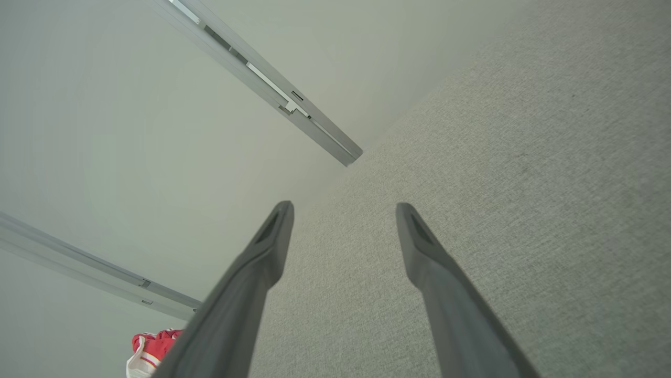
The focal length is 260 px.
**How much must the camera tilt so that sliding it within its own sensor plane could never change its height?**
roughly 64 degrees

